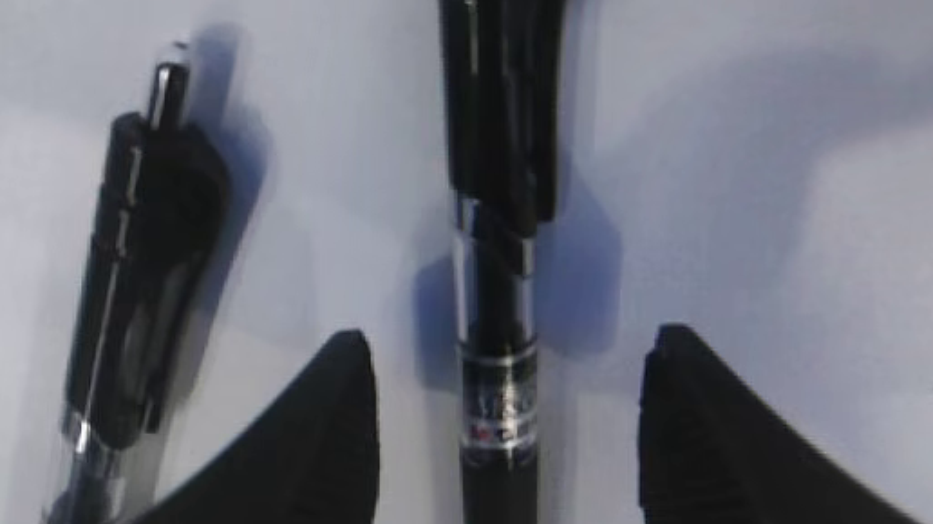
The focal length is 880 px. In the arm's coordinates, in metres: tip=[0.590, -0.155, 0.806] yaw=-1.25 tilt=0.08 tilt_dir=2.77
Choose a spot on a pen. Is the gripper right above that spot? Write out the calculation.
Pen: at (496, 219)
Where the gripper would land: (503, 354)
Gap right in the image ≈ -0.001 m
Gap up in the image ≈ 0.020 m
Image right, in the arm's axes = (cos(yaw), sin(yaw)) = (cos(-1.25), sin(-1.25)) = (0.315, -0.949)
Image up, in the arm's axes = (-sin(yaw), cos(yaw)) = (0.949, 0.315)
Move = gap right × image right + gap up × image up = -0.001 × (0.315, -0.949) + 0.020 × (0.949, 0.315) = (0.019, 0.007) m
Target = tip + move = (0.590, -0.155) + (0.019, 0.007) = (0.609, -0.148) m
Length of the move = √(0.019² + 0.007²) = 0.02025 m
Lined up (within 0.02 m)? 0.02025 ≥ 0.02, so no
